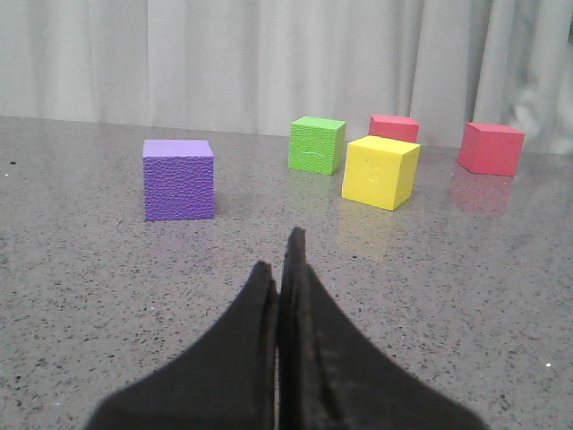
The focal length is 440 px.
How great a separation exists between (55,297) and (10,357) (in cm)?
5.5

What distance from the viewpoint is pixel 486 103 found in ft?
2.42

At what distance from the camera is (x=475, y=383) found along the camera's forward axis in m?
0.23

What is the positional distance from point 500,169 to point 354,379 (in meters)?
0.62

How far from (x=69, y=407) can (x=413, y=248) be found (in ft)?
0.91

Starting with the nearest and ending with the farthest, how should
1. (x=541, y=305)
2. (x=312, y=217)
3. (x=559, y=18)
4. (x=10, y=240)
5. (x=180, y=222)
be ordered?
1. (x=541, y=305)
2. (x=10, y=240)
3. (x=180, y=222)
4. (x=312, y=217)
5. (x=559, y=18)

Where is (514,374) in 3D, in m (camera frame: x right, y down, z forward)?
(0.124, 0.098, 0.242)

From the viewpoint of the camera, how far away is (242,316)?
9.0 centimetres

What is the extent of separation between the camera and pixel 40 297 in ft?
0.91

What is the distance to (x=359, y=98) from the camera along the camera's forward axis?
2.425ft

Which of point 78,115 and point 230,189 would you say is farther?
point 78,115

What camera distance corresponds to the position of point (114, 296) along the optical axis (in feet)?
0.93

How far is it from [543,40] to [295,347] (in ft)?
2.61

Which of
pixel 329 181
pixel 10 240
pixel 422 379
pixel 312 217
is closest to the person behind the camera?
pixel 422 379

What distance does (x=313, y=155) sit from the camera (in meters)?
0.56

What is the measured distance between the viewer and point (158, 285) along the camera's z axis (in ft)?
0.98

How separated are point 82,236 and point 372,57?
1.759 feet

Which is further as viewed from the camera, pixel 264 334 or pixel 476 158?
pixel 476 158

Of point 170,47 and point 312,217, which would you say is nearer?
point 312,217

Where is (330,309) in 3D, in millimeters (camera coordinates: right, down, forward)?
(9, 24, 94)

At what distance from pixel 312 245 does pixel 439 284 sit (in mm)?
103

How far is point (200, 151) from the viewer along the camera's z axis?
39.8cm

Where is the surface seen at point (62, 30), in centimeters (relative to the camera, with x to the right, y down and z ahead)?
(-35.8, -26.1, 70.5)
